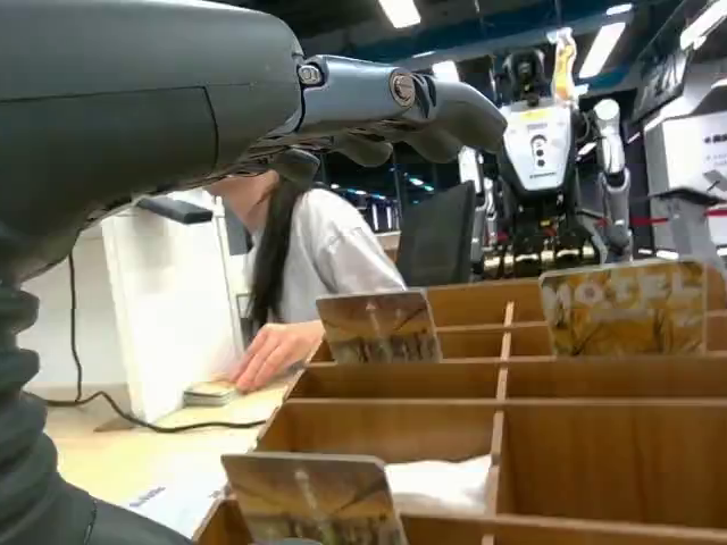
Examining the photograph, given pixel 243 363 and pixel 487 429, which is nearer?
pixel 487 429

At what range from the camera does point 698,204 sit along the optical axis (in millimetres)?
2225

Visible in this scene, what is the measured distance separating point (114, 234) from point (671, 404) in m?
0.488

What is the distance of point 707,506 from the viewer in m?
0.163

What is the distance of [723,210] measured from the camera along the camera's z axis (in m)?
2.330

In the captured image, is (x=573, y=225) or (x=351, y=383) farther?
(x=573, y=225)

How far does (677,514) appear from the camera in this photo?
167 mm

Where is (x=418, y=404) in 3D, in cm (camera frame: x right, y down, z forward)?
(2.2, 5.4, 19.8)

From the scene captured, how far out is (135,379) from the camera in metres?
0.496

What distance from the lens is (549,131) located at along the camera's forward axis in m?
1.579

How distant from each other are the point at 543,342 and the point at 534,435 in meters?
0.051

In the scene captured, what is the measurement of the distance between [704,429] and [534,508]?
67 mm

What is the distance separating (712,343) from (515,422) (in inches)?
3.68

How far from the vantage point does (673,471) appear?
165mm

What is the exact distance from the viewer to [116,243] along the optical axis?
0.490 metres

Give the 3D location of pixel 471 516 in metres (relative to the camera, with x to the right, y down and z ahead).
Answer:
(0.033, 0.075, 0.147)

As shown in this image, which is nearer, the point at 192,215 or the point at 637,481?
the point at 637,481
